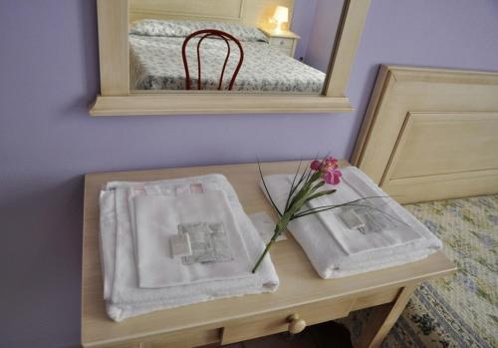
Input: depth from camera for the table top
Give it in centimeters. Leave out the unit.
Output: 88.7
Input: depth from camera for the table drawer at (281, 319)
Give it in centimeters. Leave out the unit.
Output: 100.0
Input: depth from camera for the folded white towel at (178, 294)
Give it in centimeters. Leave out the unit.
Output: 86.3
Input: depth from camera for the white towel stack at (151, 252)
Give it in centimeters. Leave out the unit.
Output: 90.8
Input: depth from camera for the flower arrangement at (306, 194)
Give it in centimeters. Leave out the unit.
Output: 97.7
